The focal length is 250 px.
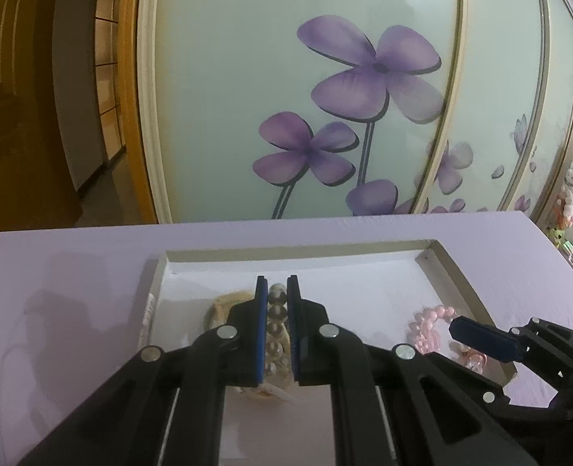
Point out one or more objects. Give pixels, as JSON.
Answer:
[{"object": "pearl bracelet", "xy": [276, 318]}]

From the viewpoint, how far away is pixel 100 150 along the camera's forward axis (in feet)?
5.828

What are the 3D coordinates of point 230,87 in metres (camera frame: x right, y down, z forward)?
(-0.120, -0.314, 0.461)

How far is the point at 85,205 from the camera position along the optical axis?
4.900 feet

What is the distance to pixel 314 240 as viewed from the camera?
28.1cm

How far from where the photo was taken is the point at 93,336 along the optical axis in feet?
0.489

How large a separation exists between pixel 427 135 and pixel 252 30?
57.5 centimetres

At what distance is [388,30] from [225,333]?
26.74 inches

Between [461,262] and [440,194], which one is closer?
[461,262]

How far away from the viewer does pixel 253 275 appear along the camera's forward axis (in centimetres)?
22.5

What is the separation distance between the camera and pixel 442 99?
55.4 centimetres

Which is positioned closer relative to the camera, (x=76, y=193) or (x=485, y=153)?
(x=485, y=153)

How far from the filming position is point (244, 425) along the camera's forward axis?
4.92 inches

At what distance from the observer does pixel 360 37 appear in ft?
1.394

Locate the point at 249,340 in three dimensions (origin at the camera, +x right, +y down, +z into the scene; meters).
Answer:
(-0.012, 0.036, 0.078)

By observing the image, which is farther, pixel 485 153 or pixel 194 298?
pixel 485 153

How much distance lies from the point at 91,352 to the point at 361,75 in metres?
0.685

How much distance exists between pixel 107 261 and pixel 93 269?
20 mm
